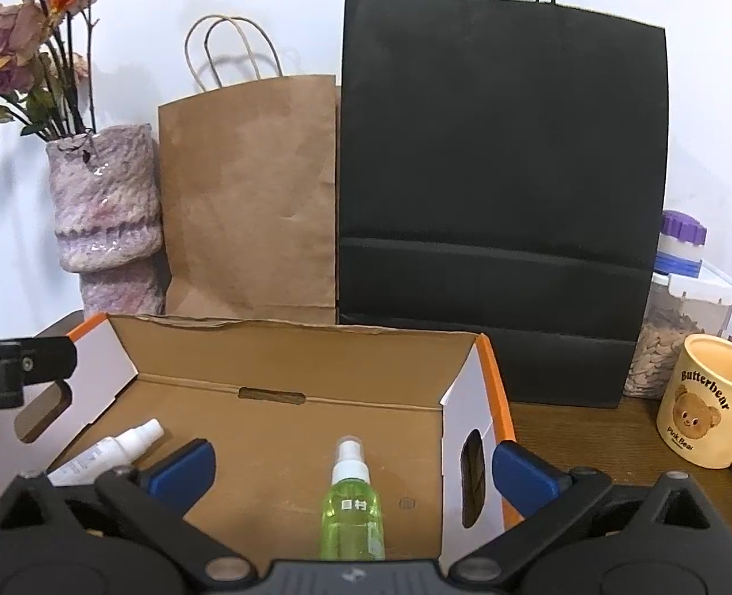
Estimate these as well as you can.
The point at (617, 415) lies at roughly 31.6 centimeters from the camera.
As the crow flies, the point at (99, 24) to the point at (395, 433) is 61.1 centimeters.
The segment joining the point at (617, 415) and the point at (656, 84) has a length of 27.5 centimeters.
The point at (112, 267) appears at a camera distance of 38.9 centimeters.
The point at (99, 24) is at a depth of 40.0 centimeters.
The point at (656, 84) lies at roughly 23.5 centimeters from the camera.
